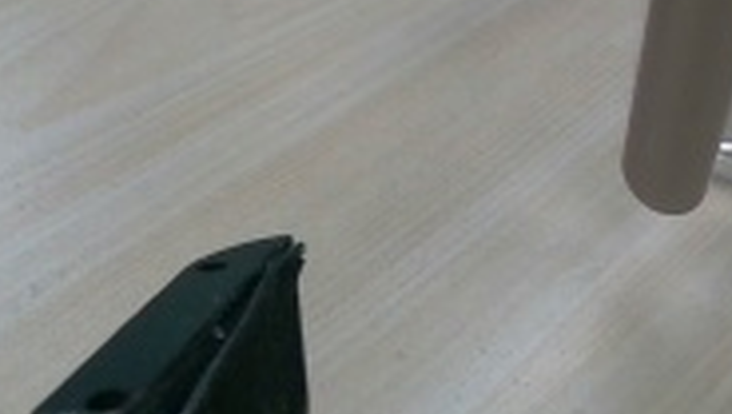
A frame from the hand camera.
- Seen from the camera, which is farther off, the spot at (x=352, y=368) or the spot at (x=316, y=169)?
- The spot at (x=316, y=169)
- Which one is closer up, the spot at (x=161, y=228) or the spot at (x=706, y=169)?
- The spot at (x=706, y=169)
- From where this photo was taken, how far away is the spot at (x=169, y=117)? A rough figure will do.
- 23 centimetres
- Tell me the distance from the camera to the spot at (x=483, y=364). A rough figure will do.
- 17 centimetres
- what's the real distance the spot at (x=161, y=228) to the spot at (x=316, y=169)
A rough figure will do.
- 4 centimetres
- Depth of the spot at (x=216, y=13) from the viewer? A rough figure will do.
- 26 centimetres
